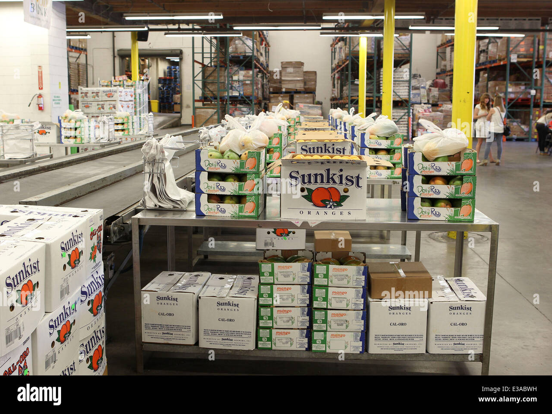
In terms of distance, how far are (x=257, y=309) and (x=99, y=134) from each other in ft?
24.4

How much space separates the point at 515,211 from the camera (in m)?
7.29

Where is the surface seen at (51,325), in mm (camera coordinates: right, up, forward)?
(-802, -421, 1877)

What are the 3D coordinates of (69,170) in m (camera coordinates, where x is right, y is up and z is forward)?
(-2.02, 0.36, 5.16)

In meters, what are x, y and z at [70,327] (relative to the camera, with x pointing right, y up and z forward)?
(-0.80, -0.47, 2.06)

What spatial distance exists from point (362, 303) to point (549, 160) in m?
12.1

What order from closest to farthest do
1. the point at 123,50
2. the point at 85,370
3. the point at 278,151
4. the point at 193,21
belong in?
the point at 85,370 → the point at 278,151 → the point at 193,21 → the point at 123,50

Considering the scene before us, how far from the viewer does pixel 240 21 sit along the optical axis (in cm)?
1564

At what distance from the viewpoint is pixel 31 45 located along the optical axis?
1124 cm

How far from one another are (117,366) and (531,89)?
56.8 ft

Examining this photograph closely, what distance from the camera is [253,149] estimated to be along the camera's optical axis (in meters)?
2.87

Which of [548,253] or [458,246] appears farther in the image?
[548,253]

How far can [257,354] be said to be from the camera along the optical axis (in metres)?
2.81

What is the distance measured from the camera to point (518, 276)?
4613mm

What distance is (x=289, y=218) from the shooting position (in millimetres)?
2678

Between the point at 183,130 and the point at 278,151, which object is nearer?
the point at 278,151

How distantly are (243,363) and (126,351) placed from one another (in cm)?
73

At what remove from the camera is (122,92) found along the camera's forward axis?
12023 mm

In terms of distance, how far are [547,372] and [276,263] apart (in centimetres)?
163

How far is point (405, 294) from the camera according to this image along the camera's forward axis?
9.13ft

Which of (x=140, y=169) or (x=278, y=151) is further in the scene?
(x=140, y=169)

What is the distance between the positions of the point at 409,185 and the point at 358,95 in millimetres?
15024

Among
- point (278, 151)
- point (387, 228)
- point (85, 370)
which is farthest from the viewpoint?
point (278, 151)
